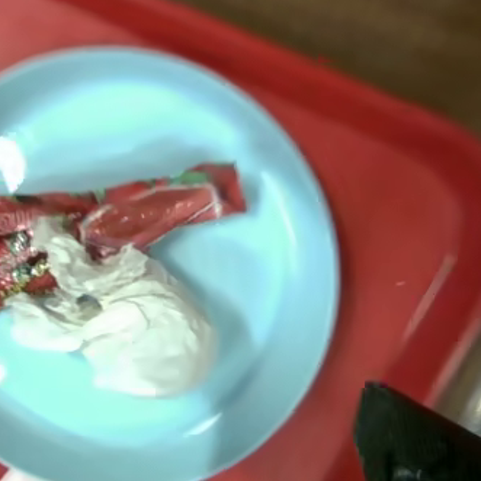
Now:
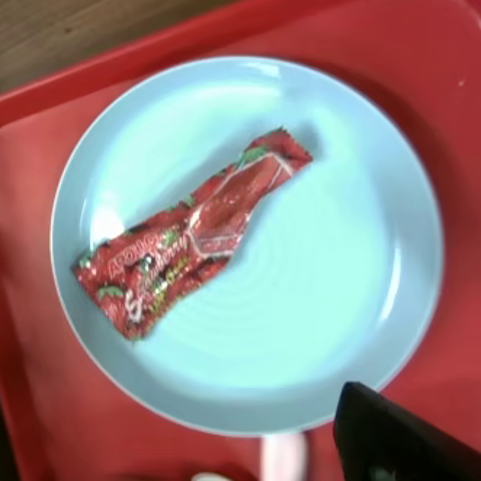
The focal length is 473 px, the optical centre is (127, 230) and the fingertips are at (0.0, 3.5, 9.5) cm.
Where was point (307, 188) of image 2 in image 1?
[224, 240]
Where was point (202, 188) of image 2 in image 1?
[121, 188]
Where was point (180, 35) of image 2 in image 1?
[204, 33]
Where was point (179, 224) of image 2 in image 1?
[76, 215]
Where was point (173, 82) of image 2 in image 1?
[167, 72]
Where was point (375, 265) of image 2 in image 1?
[232, 373]
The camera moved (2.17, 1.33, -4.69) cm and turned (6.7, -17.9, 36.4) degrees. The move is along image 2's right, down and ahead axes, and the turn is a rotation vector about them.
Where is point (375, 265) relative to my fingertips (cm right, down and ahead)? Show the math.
In image 1: (232, 373)
Lens distortion: small
With the camera's turn undone = (232, 373) rotated by (-6.7, 17.9, -36.4) degrees = (504, 299)
Shift in x = 504 − 375 = 129 px
Pixels from centre = 504 − 127 = 377 px
Depth = (focal length × move right − pixels from centre × move ahead) / shift = (473 × 2.17 − 377 × (-4.69)) / 129 = (1026.41 − (-1768.13)) / 129 = 2794.54 / 129 = 21.7 cm
Right of the camera = (x − centre x) × depth / focal length = (375 − 127) × 21.7 / 473 = 11.4 cm
Down from the camera = (y − centre y) × depth / focal length = (265 − 230) × 21.7 / 473 = 1.6 cm
Offset = (right, down, depth) − fingertips = (11.4, 1.6, 21.7) − (0.0, 3.5, 9.5) = (11.4, -1.9, 12.2) cm
Is that point where the fingertips would close? no
